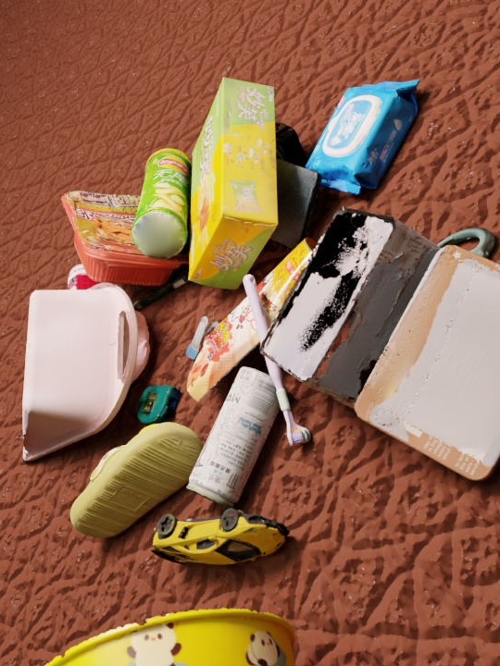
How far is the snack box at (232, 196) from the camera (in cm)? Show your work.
Edges: (238, 80), (230, 289)
Actual size parallel to the image plane ≈ 25.9 cm
Size in pixels = √((238 - 230)² + (289 - 80)²) = 209 px
Focal length ≈ 850 px
Depth = focal length · actual size / size in pixels = 850 · 25.9 / 209 = 105.3 cm
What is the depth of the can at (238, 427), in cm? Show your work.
Edges: (266, 374), (209, 499)
Actual size parallel to the image plane ≈ 14.9 cm
Size in pixels = √((266 - 209)² + (499 - 374)²) = 137 px
Depth = focal length · actual size / size in pixels = 850 · 14.9 / 137 = 92.4 cm
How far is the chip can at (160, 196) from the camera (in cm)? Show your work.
Edges: (162, 148), (159, 258)
Actual size parallel to the image plane ≈ 15.0 cm
Size in pixels = √((162 - 159)² + (258 - 148)²) = 110 px
Depth = focal length · actual size / size in pixels = 850 · 15.0 / 110 = 115.9 cm
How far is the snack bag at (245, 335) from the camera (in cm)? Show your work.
Edges: (310, 260), (186, 385)
Actual size parallel to the image plane ≈ 20.1 cm
Size in pixels = √((310 - 186)² + (385 - 260)²) = 176 px
Depth = focal length · actual size / size in pixels = 850 · 20.1 / 176 = 97.1 cm
